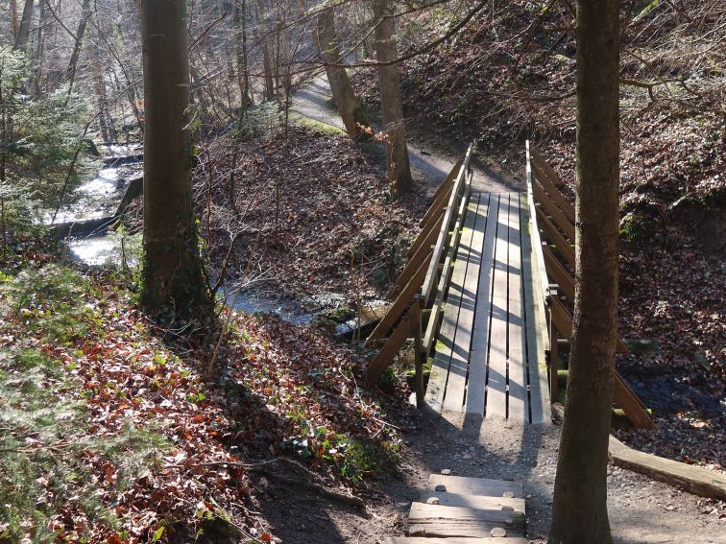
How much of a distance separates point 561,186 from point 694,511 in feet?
42.0

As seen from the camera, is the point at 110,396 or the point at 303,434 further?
the point at 303,434

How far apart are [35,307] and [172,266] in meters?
4.51

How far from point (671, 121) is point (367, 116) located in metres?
10.6

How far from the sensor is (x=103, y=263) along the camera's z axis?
37.8 feet

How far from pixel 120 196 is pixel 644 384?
49.6 feet

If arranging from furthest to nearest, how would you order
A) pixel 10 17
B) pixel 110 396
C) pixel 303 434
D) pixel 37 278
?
pixel 10 17 > pixel 303 434 > pixel 110 396 > pixel 37 278

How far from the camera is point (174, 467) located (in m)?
4.81

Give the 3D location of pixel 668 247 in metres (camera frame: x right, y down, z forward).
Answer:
(6.06, -0.49, 14.27)

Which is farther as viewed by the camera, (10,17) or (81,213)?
(10,17)

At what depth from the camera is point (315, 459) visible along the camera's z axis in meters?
6.69

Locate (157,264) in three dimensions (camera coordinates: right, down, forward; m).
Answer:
(-2.45, -0.09, 8.31)

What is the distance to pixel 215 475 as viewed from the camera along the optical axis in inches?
204

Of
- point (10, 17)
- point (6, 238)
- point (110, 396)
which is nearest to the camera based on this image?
point (110, 396)

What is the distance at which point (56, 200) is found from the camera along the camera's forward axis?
1181 centimetres

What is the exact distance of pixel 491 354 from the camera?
32.2 feet

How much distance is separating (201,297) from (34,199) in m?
4.44

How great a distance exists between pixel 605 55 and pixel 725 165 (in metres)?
11.4

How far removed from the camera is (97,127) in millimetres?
20828

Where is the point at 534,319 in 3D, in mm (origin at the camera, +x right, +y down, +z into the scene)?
(2595, 718, 10812)

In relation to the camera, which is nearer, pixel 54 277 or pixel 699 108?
pixel 54 277

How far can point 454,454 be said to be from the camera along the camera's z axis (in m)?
7.94

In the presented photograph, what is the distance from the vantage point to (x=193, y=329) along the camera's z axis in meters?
8.15
